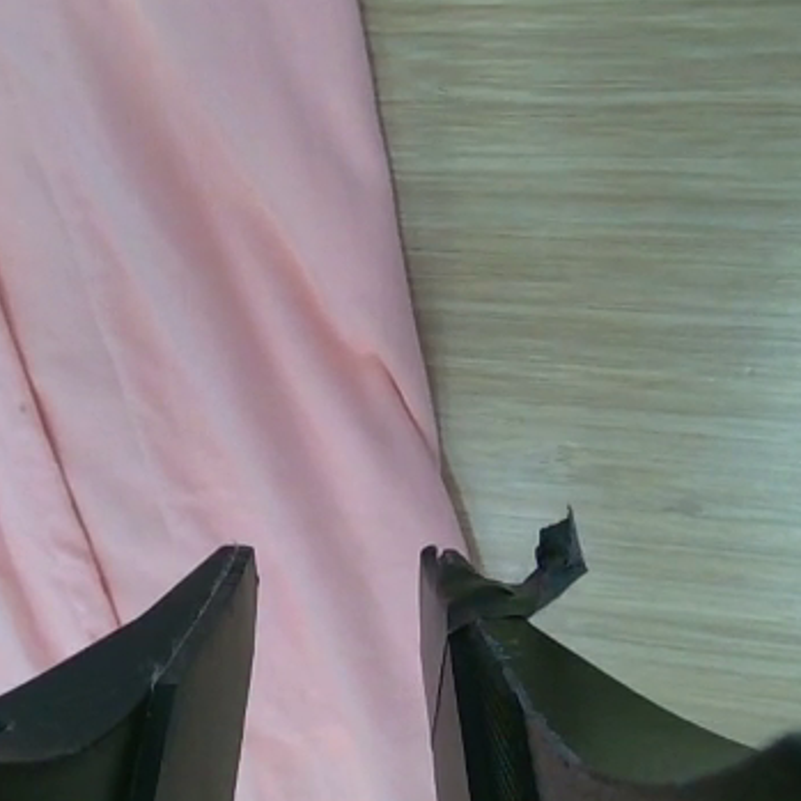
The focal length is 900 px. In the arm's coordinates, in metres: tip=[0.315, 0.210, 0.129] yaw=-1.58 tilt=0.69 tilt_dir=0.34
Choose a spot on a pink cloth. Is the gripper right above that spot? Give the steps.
Pink cloth: at (37, 177)
Spot straight below the gripper: (449, 437)
Gap right in the picture ~ -0.126 m
Gap up in the picture ~ 0.072 m
Picture right, in the arm's axes = (cos(yaw), sin(yaw)) = (cos(-1.58), sin(-1.58)) = (-0.009, -1.000)
Picture up, in the arm's axes = (-sin(yaw), cos(yaw)) = (1.000, -0.009)
Move = gap right * picture right + gap up * picture up = -0.126 * (-0.009, -1.000) + 0.072 * (1.000, -0.009) = (0.073, 0.125) m
New position = tip + move = (0.315, 0.210) + (0.073, 0.125) = (0.388, 0.335) m
Length of the move = sqrt(0.073**2 + 0.125**2) = 0.145 m
Lined up (within 0.02 m)? 0.145 >= 0.02, so no
